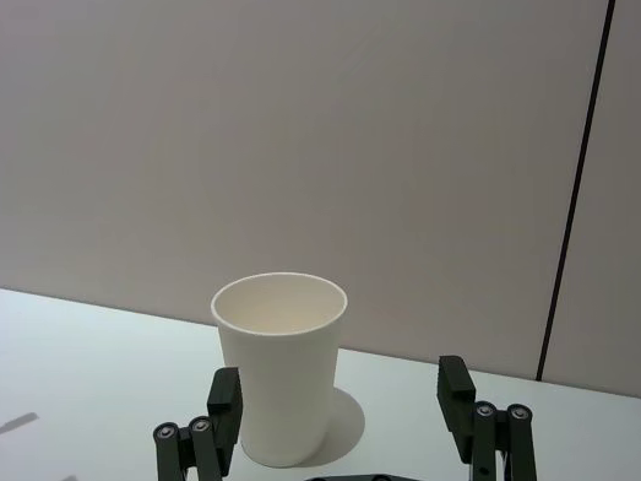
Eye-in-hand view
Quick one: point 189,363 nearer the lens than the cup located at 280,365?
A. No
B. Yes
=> A
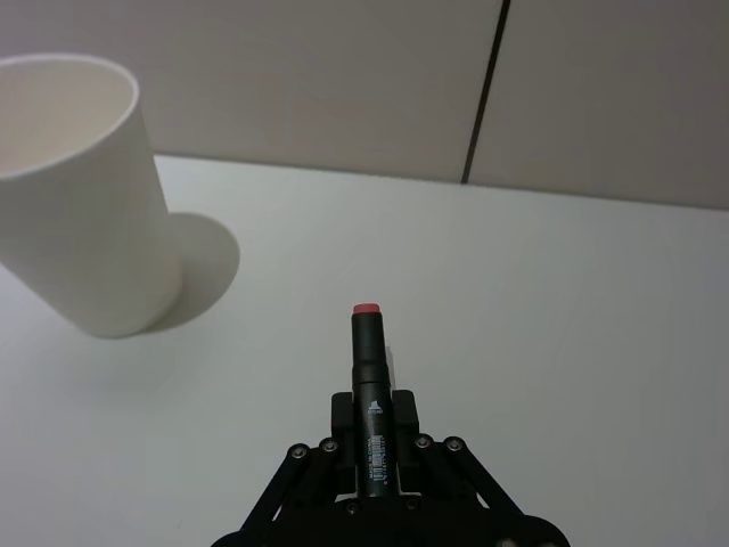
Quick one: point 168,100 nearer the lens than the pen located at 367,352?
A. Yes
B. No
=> B
